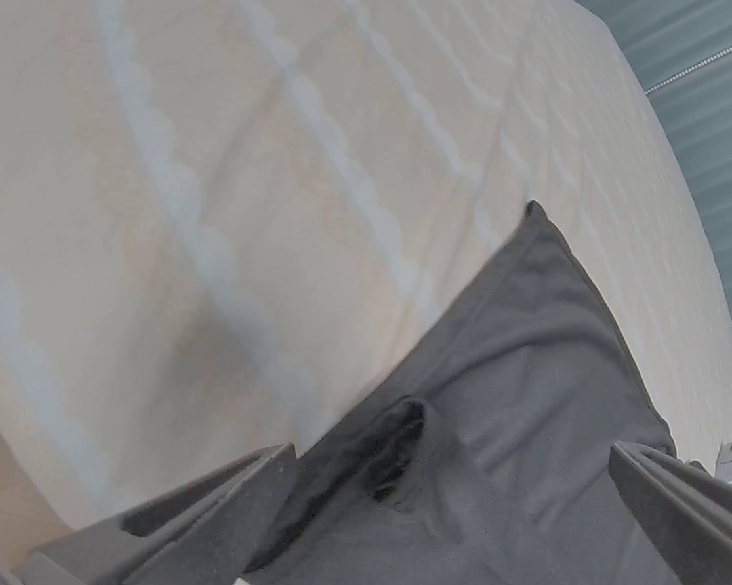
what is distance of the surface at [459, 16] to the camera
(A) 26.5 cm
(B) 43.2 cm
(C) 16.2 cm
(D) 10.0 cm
(A)

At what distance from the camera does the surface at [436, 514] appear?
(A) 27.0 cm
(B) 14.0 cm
(B)

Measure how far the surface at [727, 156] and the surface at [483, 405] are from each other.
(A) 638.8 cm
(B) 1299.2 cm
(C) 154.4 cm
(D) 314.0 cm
(C)

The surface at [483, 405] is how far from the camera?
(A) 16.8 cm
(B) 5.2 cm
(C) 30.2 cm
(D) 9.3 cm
(A)

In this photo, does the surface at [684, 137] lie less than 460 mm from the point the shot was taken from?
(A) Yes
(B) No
(B)

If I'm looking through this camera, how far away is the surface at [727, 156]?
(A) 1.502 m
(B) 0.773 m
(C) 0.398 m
(B)

